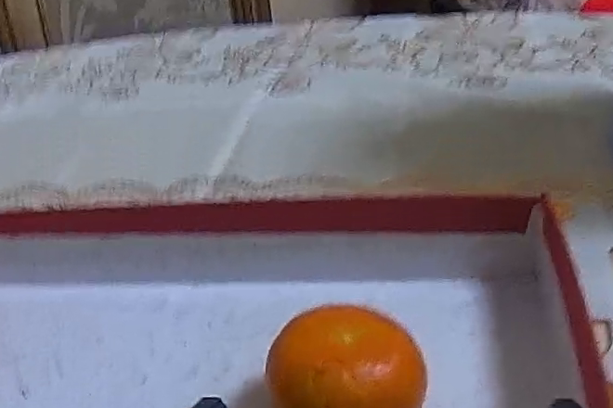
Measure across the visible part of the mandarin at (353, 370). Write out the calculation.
True span ≈ 4.3 cm
Opposite edges: (265, 373), (425, 368)
Span in pixels = sqrt((425 - 265)^2 + (373 - 368)^2) = 160 px
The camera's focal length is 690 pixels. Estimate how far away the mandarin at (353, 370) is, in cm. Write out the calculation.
Distance = focal length * true span / span in pixels = 690 * 4.3 / 160 = 18.5 cm
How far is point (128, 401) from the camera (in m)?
0.21
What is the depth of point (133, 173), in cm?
34.5
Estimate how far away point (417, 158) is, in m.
0.34
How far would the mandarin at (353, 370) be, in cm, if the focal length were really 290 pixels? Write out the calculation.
Distance = focal length * true span / span in pixels = 290 * 4.3 / 160 = 7.8 cm
